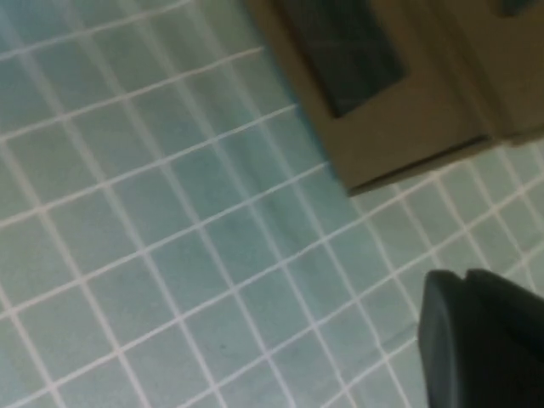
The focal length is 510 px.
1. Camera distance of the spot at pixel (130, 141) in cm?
32.9
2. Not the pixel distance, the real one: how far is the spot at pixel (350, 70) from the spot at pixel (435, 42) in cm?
6.8
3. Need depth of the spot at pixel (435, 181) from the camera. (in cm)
41.4
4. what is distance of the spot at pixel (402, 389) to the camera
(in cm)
36.6
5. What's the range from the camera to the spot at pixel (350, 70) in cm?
31.7
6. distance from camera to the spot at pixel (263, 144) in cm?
36.3
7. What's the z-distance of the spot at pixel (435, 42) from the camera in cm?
25.8
